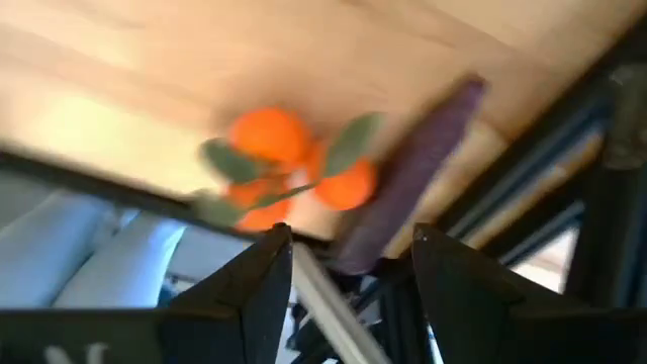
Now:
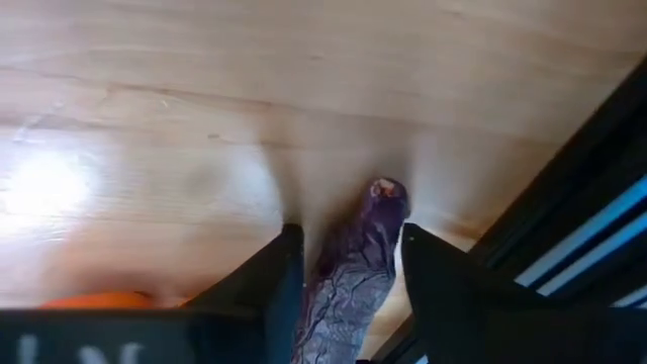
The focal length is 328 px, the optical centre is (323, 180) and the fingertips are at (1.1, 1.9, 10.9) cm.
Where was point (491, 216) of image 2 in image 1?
[520, 127]
